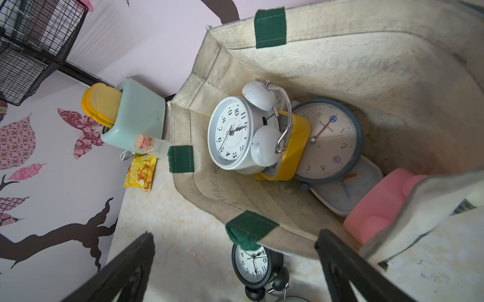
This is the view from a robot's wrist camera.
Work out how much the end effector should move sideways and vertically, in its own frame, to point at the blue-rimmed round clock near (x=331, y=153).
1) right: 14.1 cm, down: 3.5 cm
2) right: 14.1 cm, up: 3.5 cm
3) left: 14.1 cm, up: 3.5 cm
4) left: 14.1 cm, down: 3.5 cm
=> 1)
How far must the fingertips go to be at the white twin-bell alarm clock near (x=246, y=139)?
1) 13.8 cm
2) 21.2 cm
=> 1)
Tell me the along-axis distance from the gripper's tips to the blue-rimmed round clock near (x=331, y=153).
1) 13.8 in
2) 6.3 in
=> 2)
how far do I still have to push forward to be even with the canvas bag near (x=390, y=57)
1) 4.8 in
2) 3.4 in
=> 1)
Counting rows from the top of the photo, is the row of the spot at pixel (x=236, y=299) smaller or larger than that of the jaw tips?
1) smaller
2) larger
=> 2)
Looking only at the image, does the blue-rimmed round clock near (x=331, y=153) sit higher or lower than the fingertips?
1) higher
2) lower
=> 1)
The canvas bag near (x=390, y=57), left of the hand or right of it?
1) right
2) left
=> 1)
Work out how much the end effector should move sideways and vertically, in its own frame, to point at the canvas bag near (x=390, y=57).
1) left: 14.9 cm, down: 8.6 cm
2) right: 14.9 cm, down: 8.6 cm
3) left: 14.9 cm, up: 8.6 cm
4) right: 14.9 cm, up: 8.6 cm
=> 4)
